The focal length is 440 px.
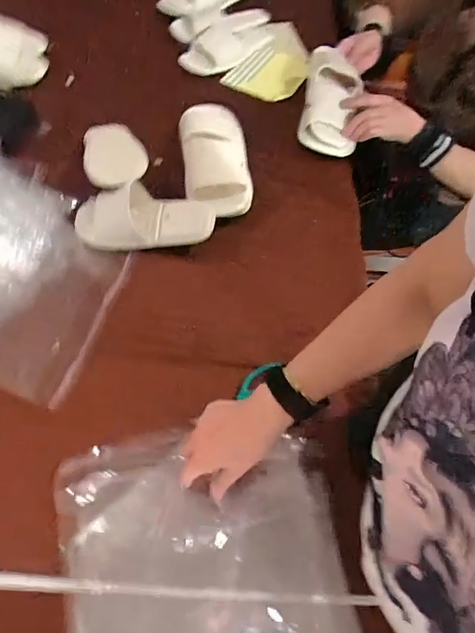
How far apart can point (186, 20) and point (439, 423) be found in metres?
1.068

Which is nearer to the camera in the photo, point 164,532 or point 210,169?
point 164,532

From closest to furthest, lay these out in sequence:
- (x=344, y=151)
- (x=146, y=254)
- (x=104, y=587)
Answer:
1. (x=104, y=587)
2. (x=146, y=254)
3. (x=344, y=151)

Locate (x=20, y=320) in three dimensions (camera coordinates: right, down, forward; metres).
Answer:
(-0.308, 0.006, 0.627)

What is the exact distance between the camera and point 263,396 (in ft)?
1.521

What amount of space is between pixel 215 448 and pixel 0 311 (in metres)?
0.374

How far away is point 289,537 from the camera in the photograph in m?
0.516

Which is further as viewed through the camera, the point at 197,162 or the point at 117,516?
the point at 197,162

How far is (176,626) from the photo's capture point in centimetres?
47.7

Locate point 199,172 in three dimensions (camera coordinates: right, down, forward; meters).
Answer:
(-0.064, -0.244, 0.749)

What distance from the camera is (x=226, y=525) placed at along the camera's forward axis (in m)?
0.513

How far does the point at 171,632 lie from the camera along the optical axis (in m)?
0.474

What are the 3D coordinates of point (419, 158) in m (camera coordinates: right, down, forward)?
(0.361, -0.315, 0.879)

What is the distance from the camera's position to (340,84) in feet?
2.820

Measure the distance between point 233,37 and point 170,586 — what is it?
1.072 m

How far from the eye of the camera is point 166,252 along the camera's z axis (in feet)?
2.352

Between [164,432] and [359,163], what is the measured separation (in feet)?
2.160

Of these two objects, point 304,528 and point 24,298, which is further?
point 24,298

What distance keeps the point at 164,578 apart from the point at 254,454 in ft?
0.596

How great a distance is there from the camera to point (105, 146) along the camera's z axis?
32.77 inches

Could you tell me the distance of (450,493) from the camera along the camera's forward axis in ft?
0.915

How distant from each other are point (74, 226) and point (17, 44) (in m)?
0.554

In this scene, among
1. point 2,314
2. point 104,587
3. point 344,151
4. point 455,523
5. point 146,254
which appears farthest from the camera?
point 344,151
